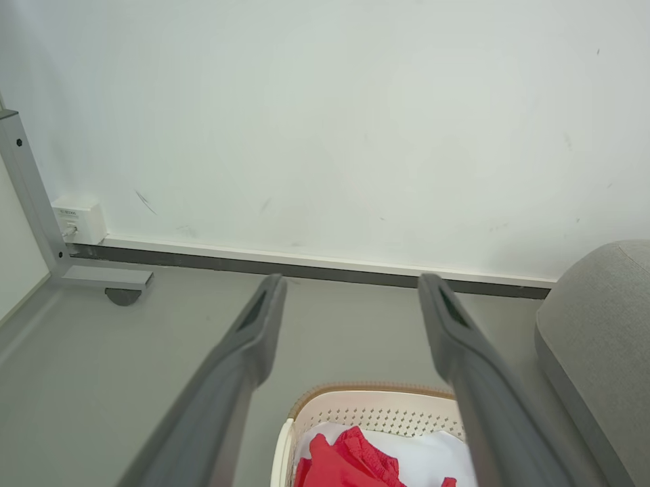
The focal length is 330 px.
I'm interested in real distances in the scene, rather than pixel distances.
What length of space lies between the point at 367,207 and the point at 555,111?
16.96 inches

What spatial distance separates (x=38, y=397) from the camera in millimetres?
542

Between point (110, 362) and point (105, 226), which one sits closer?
point (110, 362)

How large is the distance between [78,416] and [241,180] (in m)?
0.515

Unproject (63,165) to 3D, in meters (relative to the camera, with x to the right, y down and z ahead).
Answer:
(-0.556, -0.167, 0.725)

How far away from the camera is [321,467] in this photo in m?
0.384

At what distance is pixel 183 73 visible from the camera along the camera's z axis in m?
0.628

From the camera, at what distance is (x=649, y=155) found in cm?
67.6

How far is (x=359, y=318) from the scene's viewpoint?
2.528 ft

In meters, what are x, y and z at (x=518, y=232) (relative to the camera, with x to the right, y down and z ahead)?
(0.483, -0.028, 0.792)

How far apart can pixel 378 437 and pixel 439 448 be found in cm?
9.4

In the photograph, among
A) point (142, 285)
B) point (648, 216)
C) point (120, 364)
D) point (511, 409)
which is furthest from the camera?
point (648, 216)

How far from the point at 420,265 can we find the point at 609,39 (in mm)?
589

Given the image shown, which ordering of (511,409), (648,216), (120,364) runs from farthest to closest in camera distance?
(648,216), (120,364), (511,409)

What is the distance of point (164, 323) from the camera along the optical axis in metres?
0.699

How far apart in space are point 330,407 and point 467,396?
17.15 inches

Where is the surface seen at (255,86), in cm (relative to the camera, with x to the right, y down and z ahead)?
(-12.9, -29.5, 63.7)

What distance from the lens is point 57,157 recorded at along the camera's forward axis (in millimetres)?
716

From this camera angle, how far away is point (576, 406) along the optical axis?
1.742 feet

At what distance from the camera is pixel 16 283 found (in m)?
0.590

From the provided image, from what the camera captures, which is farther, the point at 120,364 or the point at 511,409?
the point at 120,364

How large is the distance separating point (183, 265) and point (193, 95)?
0.408 meters

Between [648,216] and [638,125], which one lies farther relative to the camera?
[648,216]
